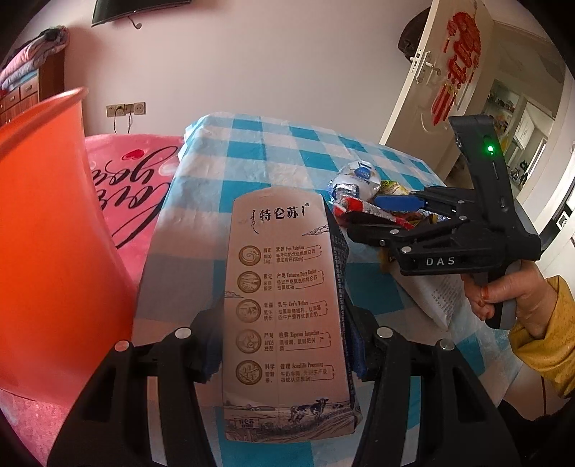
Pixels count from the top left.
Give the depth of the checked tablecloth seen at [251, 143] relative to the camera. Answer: Around 31.9 cm
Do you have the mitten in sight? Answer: No
